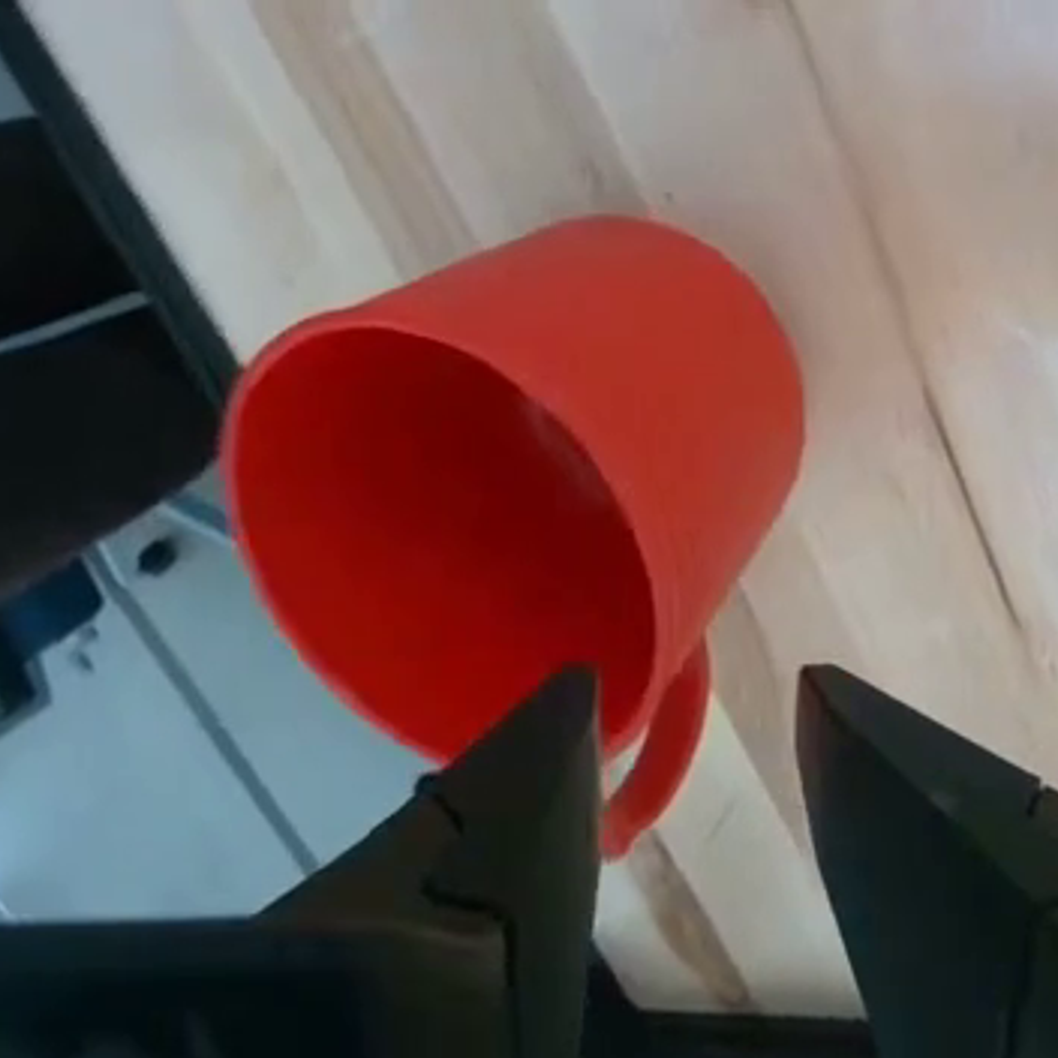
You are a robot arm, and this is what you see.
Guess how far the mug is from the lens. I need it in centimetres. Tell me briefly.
Estimated at 22.9 centimetres.
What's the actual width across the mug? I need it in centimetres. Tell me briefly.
Probably around 8.5 centimetres.
